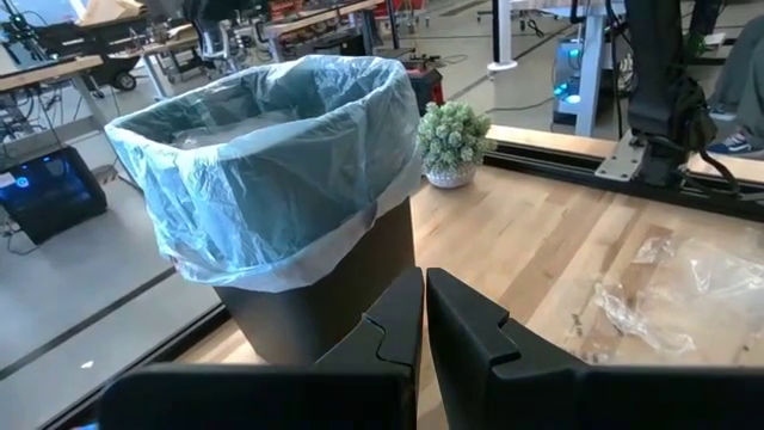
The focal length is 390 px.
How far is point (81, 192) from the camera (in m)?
2.566
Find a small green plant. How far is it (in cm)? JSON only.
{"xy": [455, 143], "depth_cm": 61.8}
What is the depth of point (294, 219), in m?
0.246
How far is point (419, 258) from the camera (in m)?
0.562
